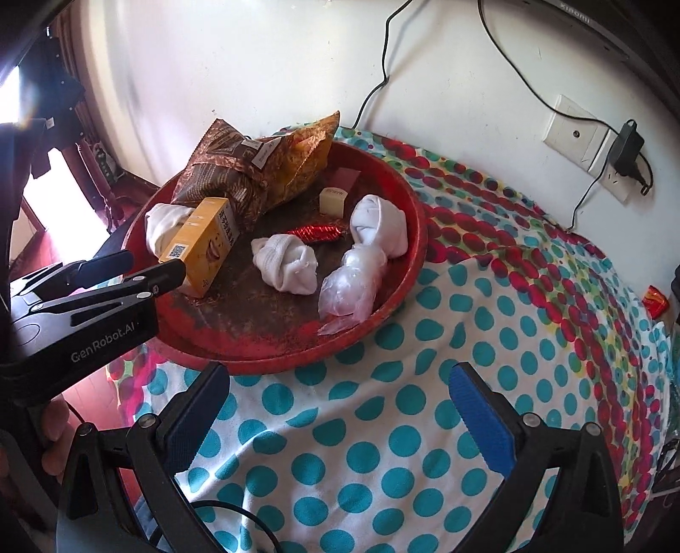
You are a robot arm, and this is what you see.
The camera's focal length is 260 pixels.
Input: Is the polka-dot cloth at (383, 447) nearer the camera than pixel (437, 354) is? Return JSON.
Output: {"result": true}
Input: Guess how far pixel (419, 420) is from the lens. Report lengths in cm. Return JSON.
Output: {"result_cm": 19.8}
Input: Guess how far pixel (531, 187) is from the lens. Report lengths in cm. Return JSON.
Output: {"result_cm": 34.1}
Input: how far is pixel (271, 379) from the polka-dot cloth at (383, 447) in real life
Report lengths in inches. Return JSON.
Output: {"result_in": 4.4}
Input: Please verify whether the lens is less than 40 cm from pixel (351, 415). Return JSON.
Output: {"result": true}
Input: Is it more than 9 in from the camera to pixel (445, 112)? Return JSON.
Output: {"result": true}
